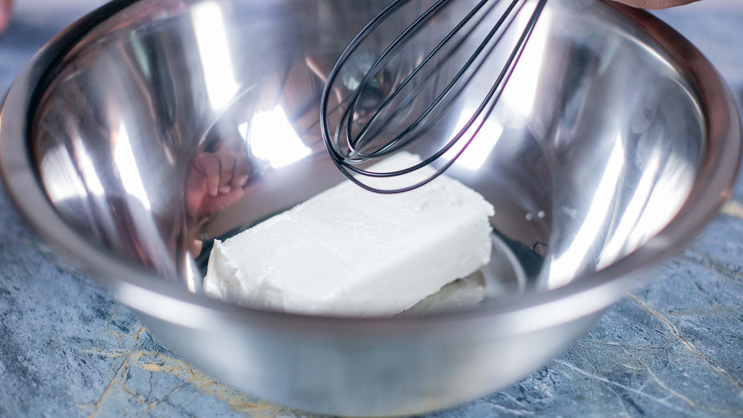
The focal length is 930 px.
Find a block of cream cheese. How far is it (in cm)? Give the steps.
Position in the image: (355, 249)
Edge pixels: (206, 280), (491, 215)
Apparent size = sqrt((491 - 206)**2 + (280 - 215)**2) = 292 px
Real size ~ 10.5 cm
Depth = focal length * real size / apparent size = 930 * 10.5 / 292 = 33.4 cm
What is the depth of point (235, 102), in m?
0.39
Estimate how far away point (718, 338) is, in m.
0.34
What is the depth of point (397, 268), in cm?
32.7
